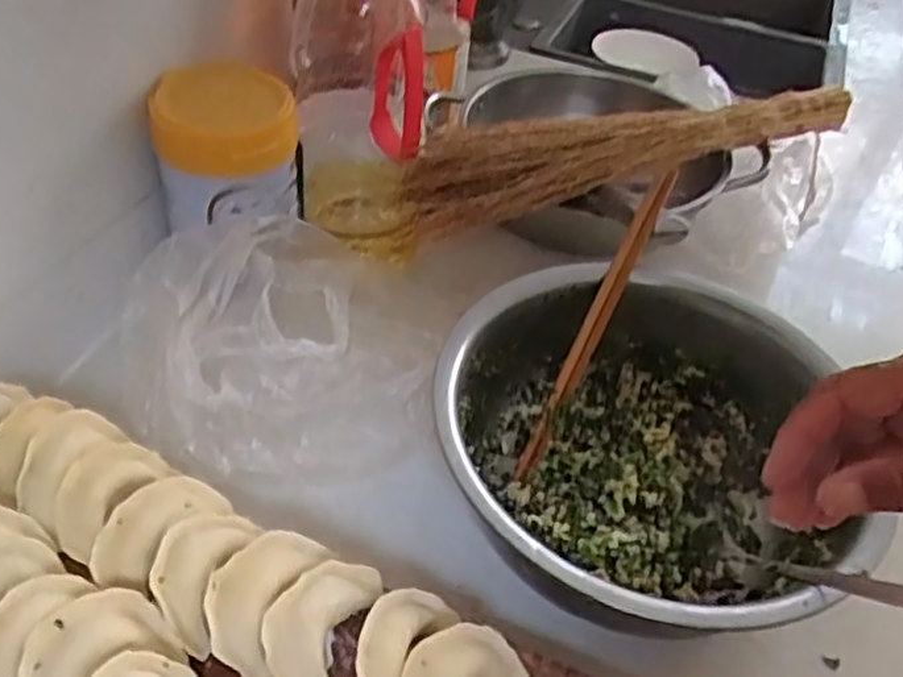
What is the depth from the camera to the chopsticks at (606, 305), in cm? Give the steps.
Edges: (669, 169), (519, 480)
Actual size across the line of sight ≈ 24.1 cm
Apparent size = √((669 - 519)² + (480 - 169)²) = 345 px
Focal length ≈ 820 px
Distance = focal length × actual size / apparent size = 820 × 24.1 / 345 = 57.3 cm
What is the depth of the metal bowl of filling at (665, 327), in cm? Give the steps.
Edges: (481, 518), (893, 518)
Actual size across the line of sight ≈ 26.4 cm
Apparent size = 893 - 481 = 412 px
Distance = focal length × actual size / apparent size = 820 × 26.4 / 412 = 52.5 cm
